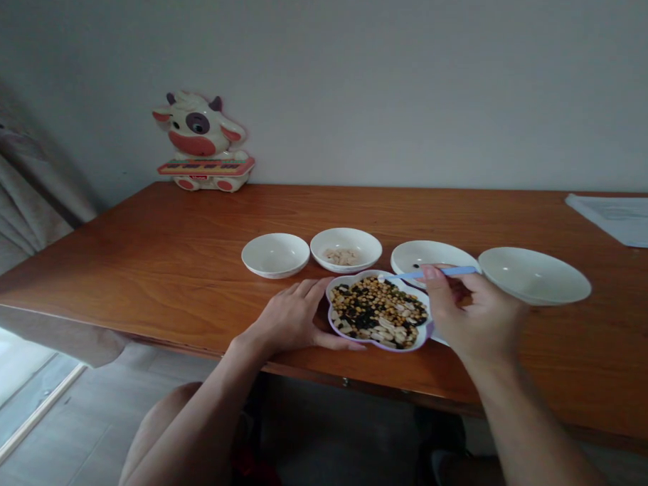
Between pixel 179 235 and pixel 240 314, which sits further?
pixel 179 235

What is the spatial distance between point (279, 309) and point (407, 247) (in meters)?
0.242

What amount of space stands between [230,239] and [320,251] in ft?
0.729

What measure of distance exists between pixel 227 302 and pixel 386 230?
14.84 inches

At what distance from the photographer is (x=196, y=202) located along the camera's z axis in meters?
0.630

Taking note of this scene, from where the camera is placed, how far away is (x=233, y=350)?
0.258 meters

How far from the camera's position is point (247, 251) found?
1.221 feet

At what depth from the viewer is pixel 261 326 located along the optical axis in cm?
27.6

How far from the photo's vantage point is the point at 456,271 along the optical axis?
262 millimetres

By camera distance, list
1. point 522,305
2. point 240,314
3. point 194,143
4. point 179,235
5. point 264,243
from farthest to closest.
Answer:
point 194,143
point 179,235
point 264,243
point 240,314
point 522,305

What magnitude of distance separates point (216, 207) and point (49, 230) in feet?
1.348

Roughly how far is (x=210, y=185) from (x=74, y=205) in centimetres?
36.1

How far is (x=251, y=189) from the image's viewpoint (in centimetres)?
67.8

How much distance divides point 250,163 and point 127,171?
48.4 cm

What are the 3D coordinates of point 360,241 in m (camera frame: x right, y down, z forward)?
(0.064, -0.004, 0.420)

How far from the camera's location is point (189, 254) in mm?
438

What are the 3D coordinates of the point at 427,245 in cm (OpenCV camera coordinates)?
(16.3, 0.5, 39.0)

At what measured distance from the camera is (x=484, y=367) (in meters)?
0.227

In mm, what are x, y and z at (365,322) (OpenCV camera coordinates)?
(54, 143, 313)

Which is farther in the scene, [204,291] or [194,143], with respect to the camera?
[194,143]

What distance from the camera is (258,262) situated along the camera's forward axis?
0.375 m

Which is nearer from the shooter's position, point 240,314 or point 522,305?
point 522,305

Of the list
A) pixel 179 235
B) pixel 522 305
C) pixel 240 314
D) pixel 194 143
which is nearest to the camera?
pixel 522 305
